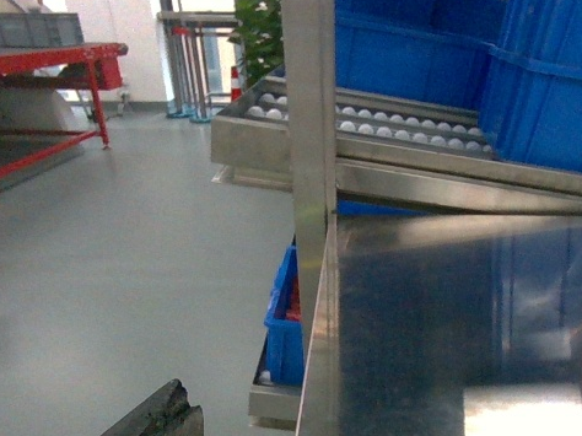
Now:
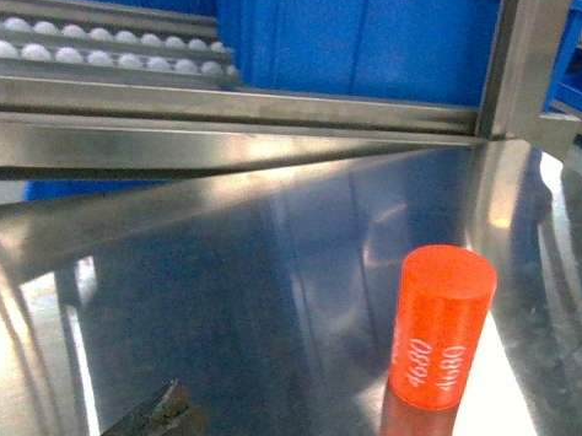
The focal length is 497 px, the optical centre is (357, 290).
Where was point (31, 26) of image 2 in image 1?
[364, 112]
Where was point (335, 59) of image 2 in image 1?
[576, 146]
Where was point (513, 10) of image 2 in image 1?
out of view
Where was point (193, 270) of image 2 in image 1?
[471, 264]
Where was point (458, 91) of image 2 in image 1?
out of view
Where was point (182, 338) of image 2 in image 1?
[471, 293]
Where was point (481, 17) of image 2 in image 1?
out of view
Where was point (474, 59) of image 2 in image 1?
out of view
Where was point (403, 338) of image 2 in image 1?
out of view
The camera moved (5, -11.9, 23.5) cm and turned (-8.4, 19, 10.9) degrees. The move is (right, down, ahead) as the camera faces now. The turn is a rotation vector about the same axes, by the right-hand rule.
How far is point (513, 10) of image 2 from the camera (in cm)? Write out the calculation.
In image 1: out of view, so can't triangulate
Depth by eye ≈ 54.5 cm
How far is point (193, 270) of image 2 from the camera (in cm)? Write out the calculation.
In image 1: (471, 264)
Lens distortion: small
Corrected for the turn = (471, 264) rotated by (8.4, -19, -10.9) degrees = (291, 185)
Shift in x = 291 − 193 = 98 px
Pixels from centre = 291 − 357 = -66 px
Depth = (focal length × move right − pixels from centre × move ahead) / shift = (497 × 5 − (-66) × 23.5) / 98 = (2485 − (-1551)) / 98 = 4036 / 98 = 41.2 cm
